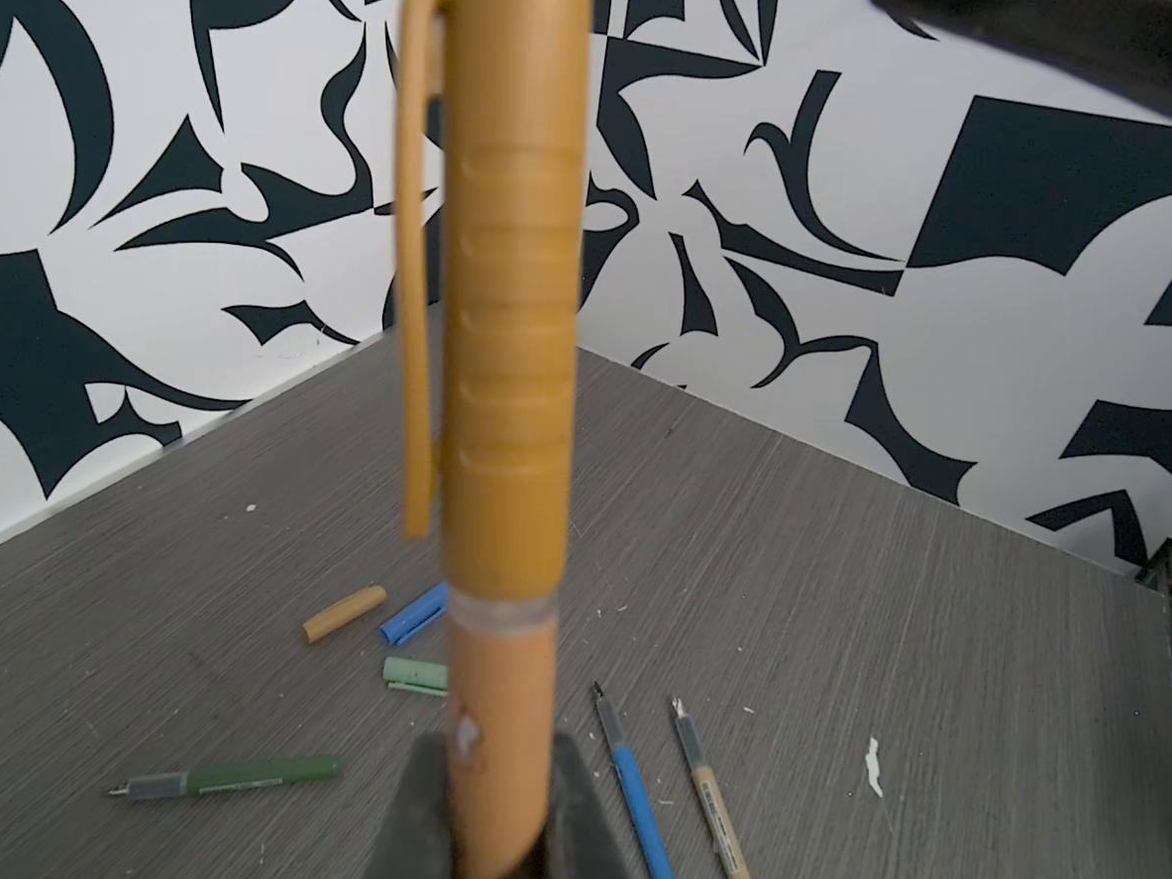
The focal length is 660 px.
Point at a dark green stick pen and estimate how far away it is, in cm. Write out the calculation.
Location: (237, 776)
Endpoints: (108, 793), (339, 763)
Span in pixels = √((339 - 108)² + (793 - 763)²) = 233 px
True span ≈ 12.1 cm
Distance from the camera = focal length × true span / span in pixels = 660 × 12.1 / 233 = 34.3 cm
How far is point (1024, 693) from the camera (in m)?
0.434
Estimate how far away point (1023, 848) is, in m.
0.359
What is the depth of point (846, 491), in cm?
58.4
